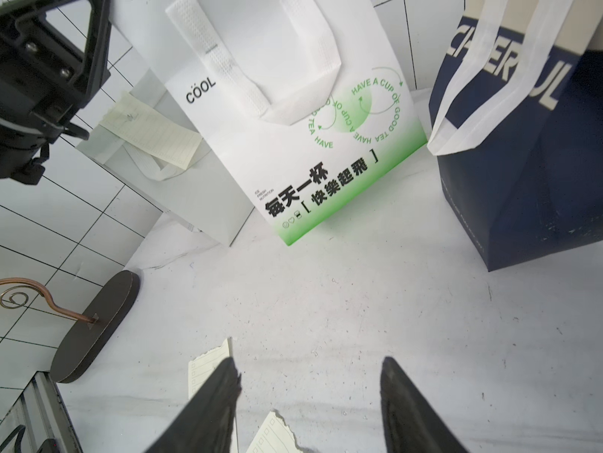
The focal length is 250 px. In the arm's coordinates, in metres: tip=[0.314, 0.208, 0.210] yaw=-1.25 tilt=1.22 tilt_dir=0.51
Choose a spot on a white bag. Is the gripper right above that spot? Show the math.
White bag: at (248, 62)
Going straight down, the gripper lands at: (406, 422)
Offset right in the picture: about -0.043 m
Offset up in the picture: about 0.241 m
Picture right, in the arm's axes = (cos(yaw), sin(yaw)) = (cos(-1.25), sin(-1.25)) = (0.315, -0.949)
Picture up, in the arm's axes = (-sin(yaw), cos(yaw)) = (0.949, 0.315)
Move = offset right * picture right + offset up * picture up = -0.043 * (0.315, -0.949) + 0.241 * (0.949, 0.315) = (0.215, 0.117) m
Goal = tip + move = (0.314, 0.208) + (0.215, 0.117) = (0.529, 0.325) m
Length of the move = sqrt(0.215^2 + 0.117^2) = 0.245 m
Lined up (within 0.02 m)? 0.245 >= 0.02, so no
